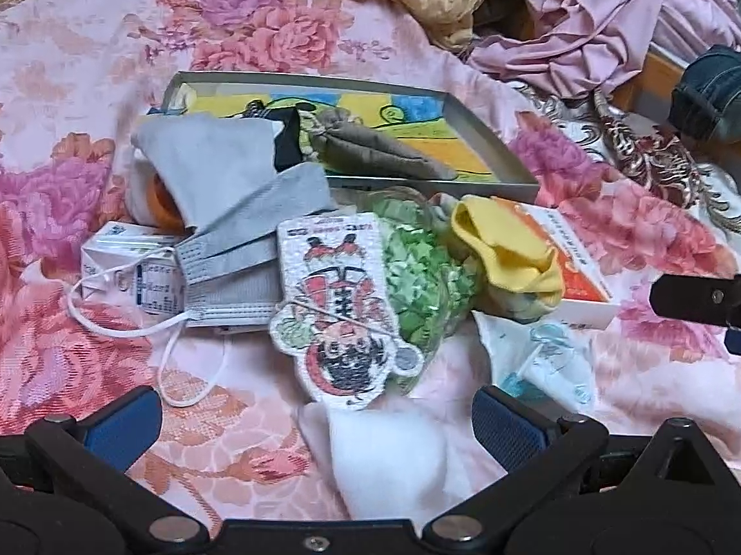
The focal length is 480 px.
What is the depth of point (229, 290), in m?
0.24
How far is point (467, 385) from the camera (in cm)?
29.1
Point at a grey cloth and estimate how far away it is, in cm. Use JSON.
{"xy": [209, 160], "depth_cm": 28.6}
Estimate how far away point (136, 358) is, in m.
0.24
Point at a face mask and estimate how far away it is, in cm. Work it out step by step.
Position in the image: (230, 262)
Edges: (192, 235), (241, 327)
Apparent size = sqrt((241 - 192)^2 + (327 - 235)^2) = 104 px
Real size: about 5.2 cm
Depth = focal length * real size / apparent size = 480 * 5.2 / 104 = 24.0 cm
